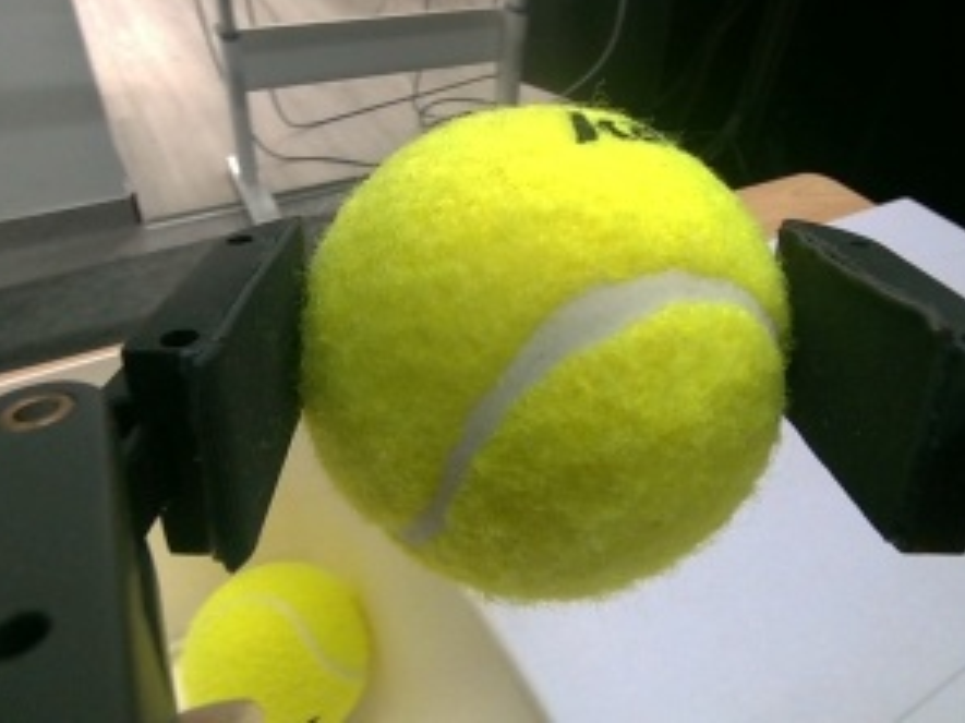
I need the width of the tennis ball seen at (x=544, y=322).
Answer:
Edge to edge, the tennis ball seen at (x=544, y=322) spans 5.4 centimetres.
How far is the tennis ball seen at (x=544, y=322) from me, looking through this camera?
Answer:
The tennis ball seen at (x=544, y=322) has a depth from the camera of 6.6 centimetres.
